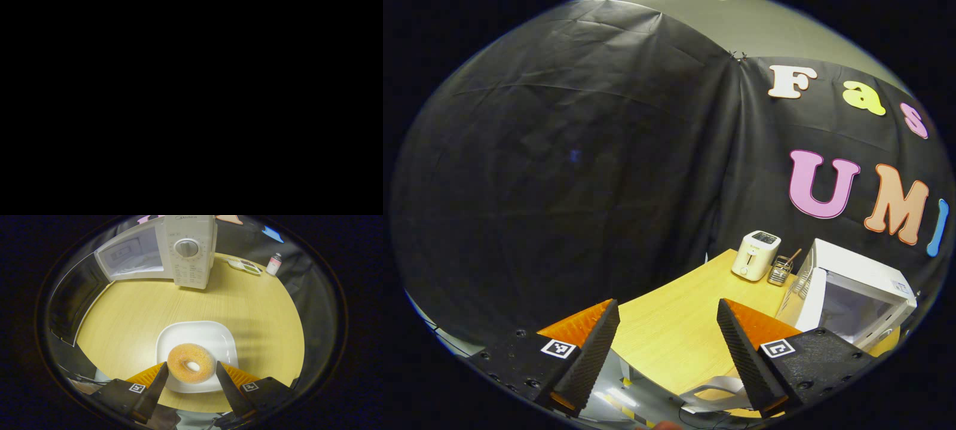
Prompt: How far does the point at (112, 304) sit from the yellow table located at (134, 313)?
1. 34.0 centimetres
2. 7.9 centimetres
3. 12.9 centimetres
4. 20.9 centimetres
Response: 3

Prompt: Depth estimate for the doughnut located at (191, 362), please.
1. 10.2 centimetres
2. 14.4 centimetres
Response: 2

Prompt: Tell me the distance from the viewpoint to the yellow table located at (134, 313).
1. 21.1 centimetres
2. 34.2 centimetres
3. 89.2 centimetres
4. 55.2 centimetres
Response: 1

